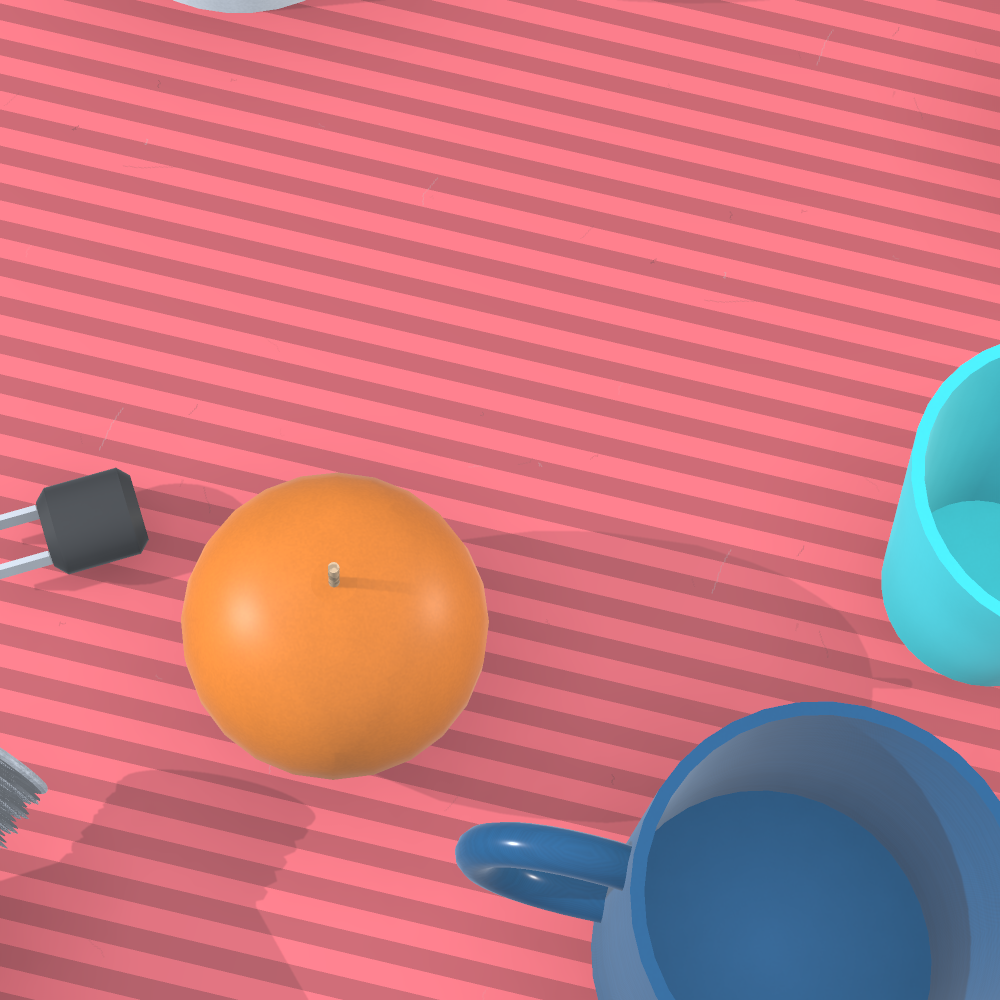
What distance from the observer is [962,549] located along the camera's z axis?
54.6 centimetres

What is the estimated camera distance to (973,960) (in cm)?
47.1

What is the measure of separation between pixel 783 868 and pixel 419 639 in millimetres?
115

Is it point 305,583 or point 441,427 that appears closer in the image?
point 305,583

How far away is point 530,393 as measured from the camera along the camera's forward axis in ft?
1.831

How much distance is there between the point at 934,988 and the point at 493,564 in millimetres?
151

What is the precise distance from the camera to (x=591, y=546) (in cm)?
54.4

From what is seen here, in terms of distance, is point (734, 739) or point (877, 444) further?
point (877, 444)

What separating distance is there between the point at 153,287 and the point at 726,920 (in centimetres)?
22.4

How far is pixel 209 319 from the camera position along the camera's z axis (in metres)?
0.560

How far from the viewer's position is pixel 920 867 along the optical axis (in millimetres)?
503

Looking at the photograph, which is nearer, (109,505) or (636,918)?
(636,918)

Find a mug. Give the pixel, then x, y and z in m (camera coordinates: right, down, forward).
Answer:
[781,868], at (0.069, 0.090, 0.514)

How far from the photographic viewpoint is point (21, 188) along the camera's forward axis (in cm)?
57.0

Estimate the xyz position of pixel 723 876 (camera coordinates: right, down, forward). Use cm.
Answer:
(5.5, 9.2, 51.2)

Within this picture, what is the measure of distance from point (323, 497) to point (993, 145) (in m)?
0.236

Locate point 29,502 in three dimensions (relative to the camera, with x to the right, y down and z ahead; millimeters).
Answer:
(-121, 1, 539)

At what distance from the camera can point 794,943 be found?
50.7cm
